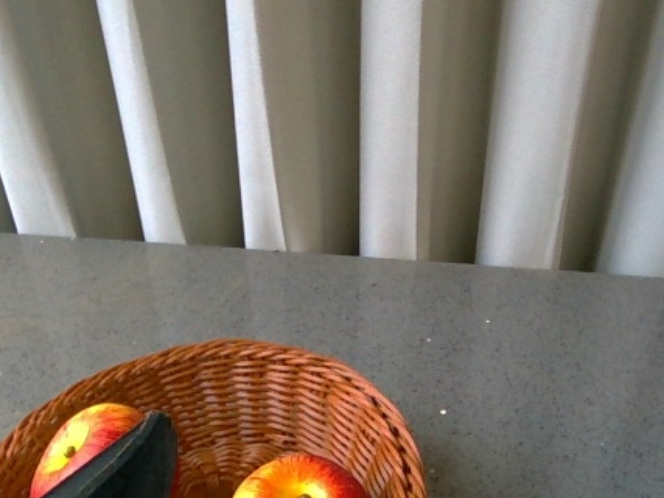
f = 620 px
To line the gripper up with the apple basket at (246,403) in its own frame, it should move 9 cm left and 20 cm down.
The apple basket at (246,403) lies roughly 33 cm from the fingertips.
